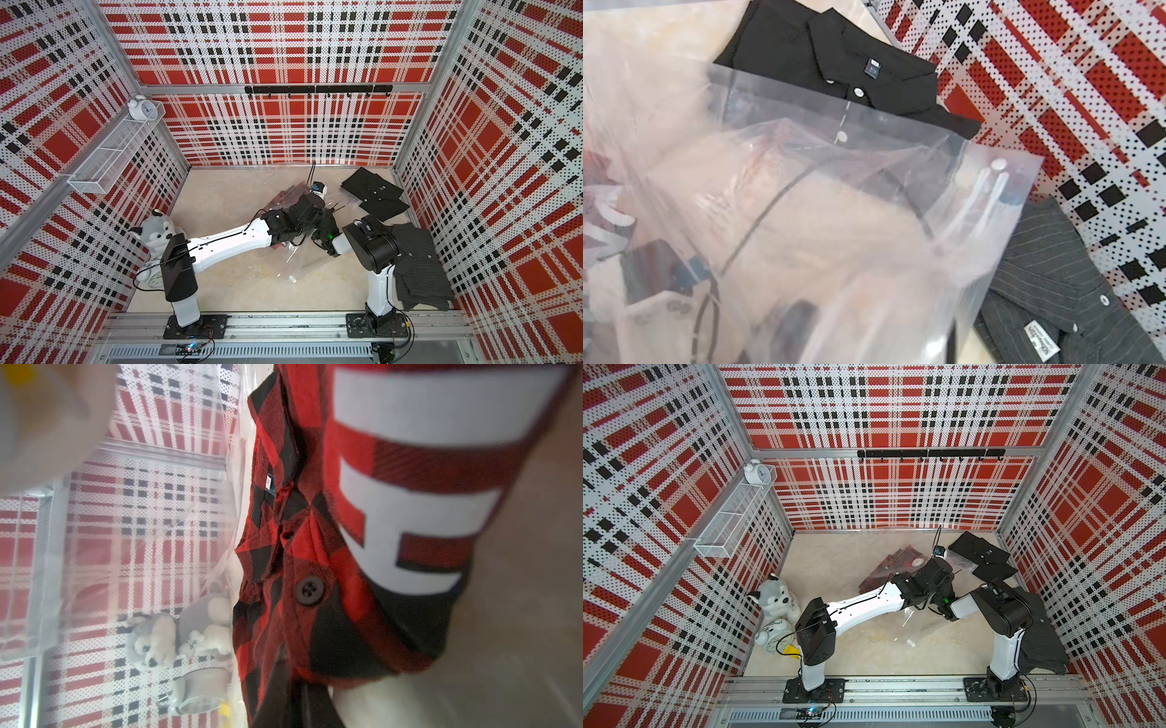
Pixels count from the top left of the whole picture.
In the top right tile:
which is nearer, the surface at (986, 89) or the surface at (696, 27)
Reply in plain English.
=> The closer one is the surface at (696, 27).
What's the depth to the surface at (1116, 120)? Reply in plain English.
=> Roughly 48.0 centimetres from the viewpoint.
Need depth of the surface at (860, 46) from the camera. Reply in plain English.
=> Approximately 51.1 centimetres.
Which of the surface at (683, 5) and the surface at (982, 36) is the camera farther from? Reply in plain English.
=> That would be the surface at (982, 36).
